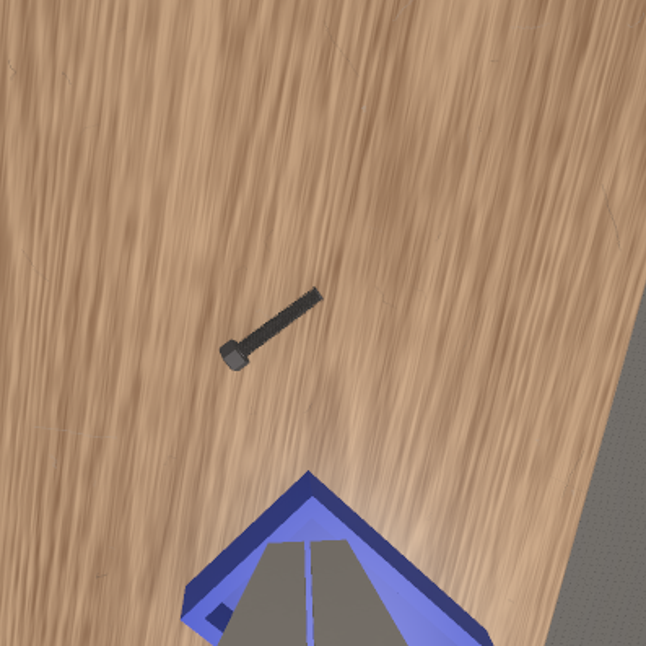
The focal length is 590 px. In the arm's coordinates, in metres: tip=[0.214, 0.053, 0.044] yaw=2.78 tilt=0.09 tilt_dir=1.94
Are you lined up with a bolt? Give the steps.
Bolt: at (267, 331)
Spot straight below the gripper: (283, 357)
Gap right in the picture ≈ -0.006 m
Gap up in the picture ≈ 0.013 m
Picture right, in the arm's axes = (cos(yaw), sin(yaw)) = (cos(2.78), sin(2.78)) = (-0.935, 0.354)
Picture up, in the arm's axes = (-sin(yaw), cos(yaw)) = (-0.354, -0.935)
Move = gap right · picture right + gap up · picture up = -0.006 · (-0.935, 0.354) + 0.013 · (-0.354, -0.935) = (0.001, -0.014) m
Goal = tip + move = (0.214, 0.053) + (0.001, -0.014) = (0.215, 0.039) m
Distance to move = √(0.001² + (-0.014)²) = 0.014 m
Lined up (within 0.02 m)? 0.014 < 0.02, so yes
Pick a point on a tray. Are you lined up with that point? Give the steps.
Tray: at (366, 545)
Spot straight below the gripper: (283, 357)
Gap right in the picture ≈ 0.026 m
Gap up in the picture ≈ -0.065 m
Picture right, in the arm's axes = (cos(yaw), sin(yaw)) = (cos(2.78), sin(2.78)) = (-0.935, 0.354)
Picture up, in the arm's axes = (-sin(yaw), cos(yaw)) = (-0.354, -0.935)
Move = gap right · picture right + gap up · picture up = 0.026 · (-0.935, 0.354) + (-0.065) · (-0.354, -0.935) = (-0.001, 0.070) m
Goal = tip + move = (0.214, 0.053) + (-0.001, 0.070) = (0.213, 0.123) m
Distance to move = √((-0.001)² + 0.070²) = 0.070 m
Lined up (within 0.02 m)? 0.070 ≥ 0.02, so no
